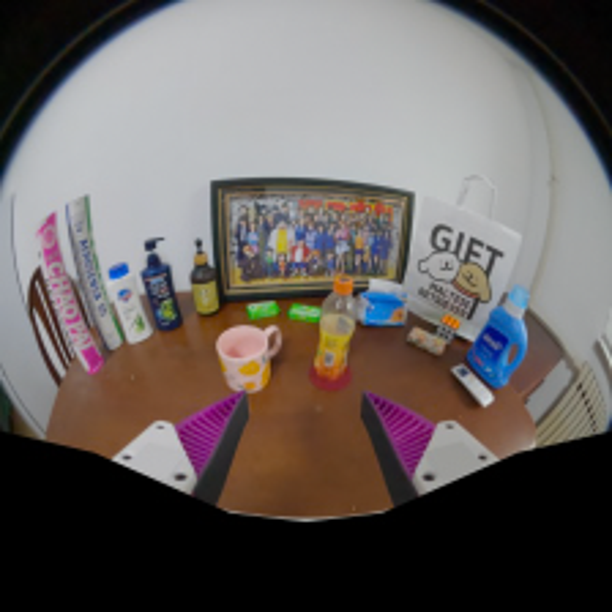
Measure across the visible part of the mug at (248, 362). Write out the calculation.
True size ≈ 12.6 cm
Opposite edges: (248, 326), (248, 392)
Apparent size = 392 − 326 = 66 px
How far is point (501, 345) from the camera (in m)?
0.414
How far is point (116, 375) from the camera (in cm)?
40.2
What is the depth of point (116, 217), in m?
0.534
